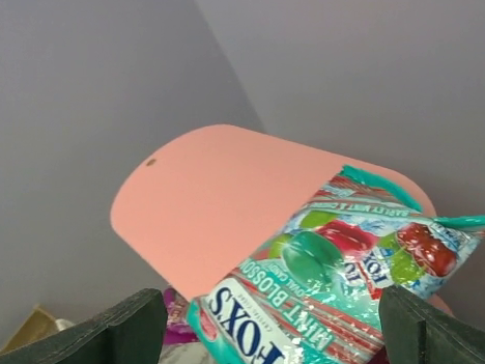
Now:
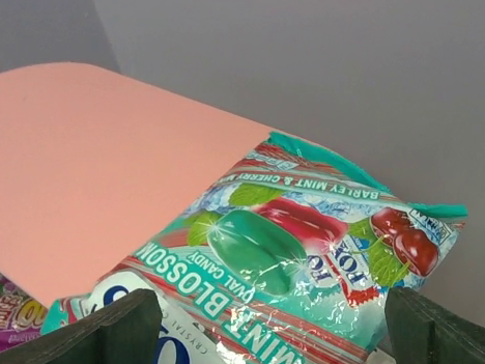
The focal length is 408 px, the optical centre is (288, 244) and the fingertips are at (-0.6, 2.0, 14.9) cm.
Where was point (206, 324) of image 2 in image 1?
[272, 311]
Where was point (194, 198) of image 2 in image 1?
[281, 224]
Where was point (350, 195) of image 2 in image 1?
[387, 214]
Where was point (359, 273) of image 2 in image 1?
[382, 275]
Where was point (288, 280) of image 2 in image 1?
[329, 281]
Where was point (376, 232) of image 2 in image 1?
[400, 243]
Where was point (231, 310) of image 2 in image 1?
[289, 302]
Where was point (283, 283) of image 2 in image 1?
[325, 283]
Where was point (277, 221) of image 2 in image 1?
[329, 238]
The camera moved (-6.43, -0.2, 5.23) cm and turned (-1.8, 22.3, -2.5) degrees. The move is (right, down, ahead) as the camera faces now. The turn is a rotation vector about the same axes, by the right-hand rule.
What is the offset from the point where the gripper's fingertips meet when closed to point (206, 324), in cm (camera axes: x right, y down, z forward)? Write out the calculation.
Match in image 1: (272, 311)
Lens distortion: small
With the camera's turn undone = (272, 311) rotated by (1.8, -22.3, 2.5) degrees = (99, 299)
Disparity in x = 99 - 206 = -107 px
Pixels from centre = 99 - 288 = -189 px
Depth = (focal length * move right - pixels from centre * move ahead) / disparity = (408 * (-6.43) - (-189) * 5.23) / (-107) = (-2623.44 - (-988.47)) / (-107) = -1634.97 / (-107) = 15.3 cm
Right of the camera = (x - centre x) * depth / focal length = (206 - 288) * 15.3 / 408 = -3.1 cm
Down from the camera = (y - centre y) * depth / focal length = (324 - 244) * 15.3 / 408 = 3.0 cm
Offset = (right, down, depth) - fingertips = (-3.1, 3.0, 15.3) - (-0.6, 2.0, 14.9) = (-2.5, 1.0, 0.4) cm
Is that point where the fingertips would close? maybe
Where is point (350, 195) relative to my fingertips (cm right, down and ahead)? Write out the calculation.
Match in image 1: (387, 214)
Lens distortion: small
With the camera's turn undone = (387, 214) rotated by (1.8, -22.3, 2.5) degrees = (227, 202)
Disparity in x = 227 - 350 = -123 px
Pixels from centre = 227 - 288 = -61 px
Depth = (focal length * move right - pixels from centre * move ahead) / disparity = (408 * (-6.43) - (-61) * 5.23) / (-123) = (-2623.44 - (-319.03)) / (-123) = -2304.41 / (-123) = 18.7 cm
Right of the camera = (x - centre x) * depth / focal length = (350 - 288) * 18.7 / 408 = 2.8 cm
Down from the camera = (y - centre y) * depth / focal length = (195 - 244) * 18.7 / 408 = -2.2 cm
Offset = (right, down, depth) - fingertips = (2.8, -2.2, 18.7) - (-0.6, 2.0, 14.9) = (3.4, -4.2, 3.8) cm
Is that point where the fingertips would close? no
